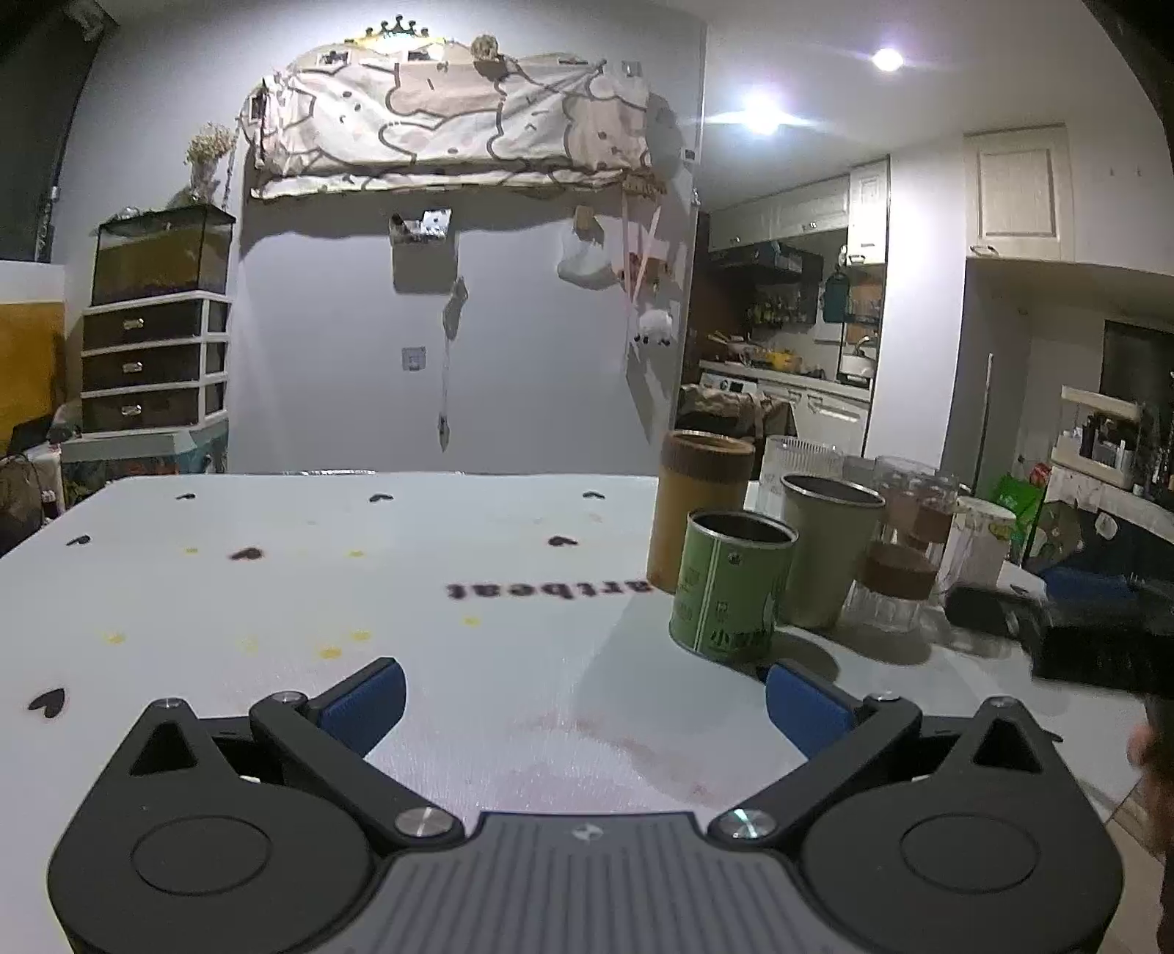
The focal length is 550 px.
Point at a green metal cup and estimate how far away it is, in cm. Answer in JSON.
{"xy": [735, 561], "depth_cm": 30.8}
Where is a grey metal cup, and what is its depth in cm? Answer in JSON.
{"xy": [833, 514], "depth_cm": 34.0}
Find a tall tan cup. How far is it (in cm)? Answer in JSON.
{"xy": [703, 468], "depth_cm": 38.1}
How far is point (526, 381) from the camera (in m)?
1.249
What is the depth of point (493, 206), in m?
1.077
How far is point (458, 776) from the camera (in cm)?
21.7
